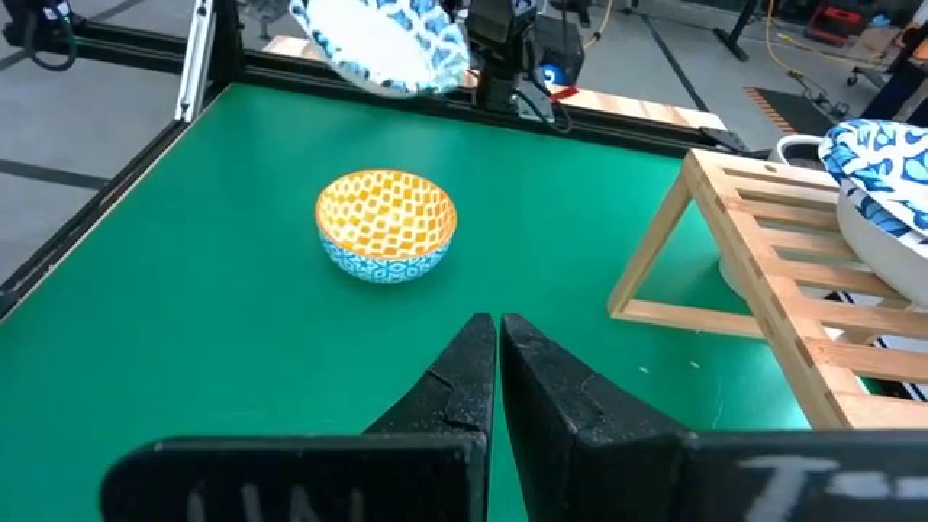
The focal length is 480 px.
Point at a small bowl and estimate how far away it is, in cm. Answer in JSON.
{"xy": [384, 210], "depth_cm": 45.7}
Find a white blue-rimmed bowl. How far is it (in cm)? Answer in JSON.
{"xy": [872, 151], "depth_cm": 24.7}
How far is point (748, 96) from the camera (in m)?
3.366
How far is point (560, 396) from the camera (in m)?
0.067
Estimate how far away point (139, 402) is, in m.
0.310
